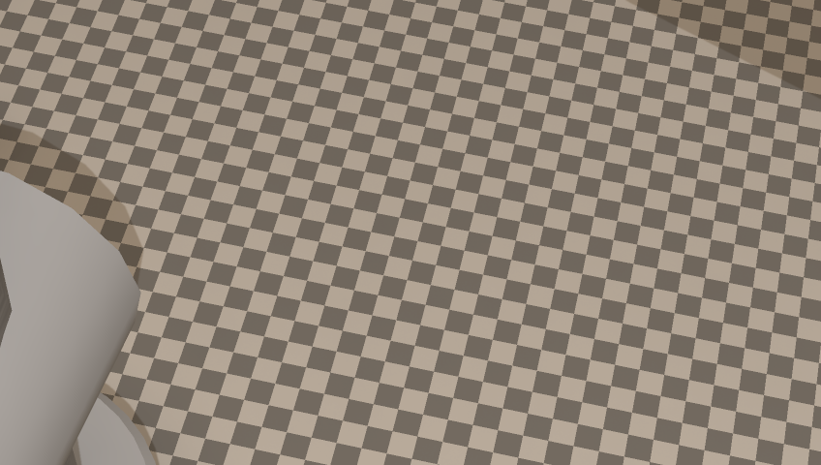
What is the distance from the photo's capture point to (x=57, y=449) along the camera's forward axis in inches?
23.30

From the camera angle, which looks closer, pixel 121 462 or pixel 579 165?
pixel 121 462

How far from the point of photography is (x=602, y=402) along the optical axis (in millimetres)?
766

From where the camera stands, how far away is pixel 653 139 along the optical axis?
84.8 centimetres

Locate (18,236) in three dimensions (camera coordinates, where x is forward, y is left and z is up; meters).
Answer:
(0.587, 0.128, -0.001)

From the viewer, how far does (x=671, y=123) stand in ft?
2.800

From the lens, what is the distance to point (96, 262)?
1.982ft

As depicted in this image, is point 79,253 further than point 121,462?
No

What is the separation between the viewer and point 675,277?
31.63 inches

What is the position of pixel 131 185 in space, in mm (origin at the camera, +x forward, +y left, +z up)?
(825, 129, 22)

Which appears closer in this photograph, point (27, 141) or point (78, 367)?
point (78, 367)

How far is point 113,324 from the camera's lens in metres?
0.616

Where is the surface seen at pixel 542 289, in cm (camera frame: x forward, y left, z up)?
(79.8, -5.9, -2.5)

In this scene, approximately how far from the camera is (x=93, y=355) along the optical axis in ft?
1.987

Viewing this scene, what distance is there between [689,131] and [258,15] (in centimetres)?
21.9

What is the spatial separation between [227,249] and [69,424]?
21.9cm

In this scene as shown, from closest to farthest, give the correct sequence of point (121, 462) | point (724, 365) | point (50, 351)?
point (50, 351), point (121, 462), point (724, 365)

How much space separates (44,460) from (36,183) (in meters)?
0.264

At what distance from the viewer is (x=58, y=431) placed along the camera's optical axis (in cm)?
59.1

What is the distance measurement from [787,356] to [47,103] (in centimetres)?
36.3

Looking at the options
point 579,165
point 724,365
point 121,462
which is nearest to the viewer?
point 121,462

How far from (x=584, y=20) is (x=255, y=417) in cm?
27.2

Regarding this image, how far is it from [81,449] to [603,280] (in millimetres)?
245
